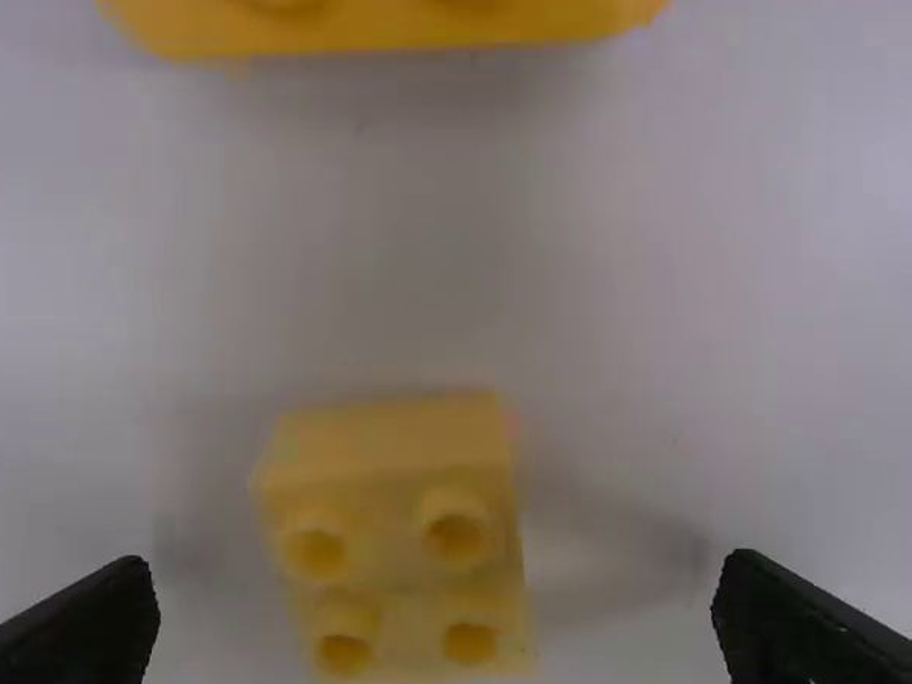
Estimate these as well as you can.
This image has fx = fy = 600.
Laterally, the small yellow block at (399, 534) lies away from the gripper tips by 0.5 cm to the left.
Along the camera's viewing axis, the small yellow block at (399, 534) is 7.0 cm out.
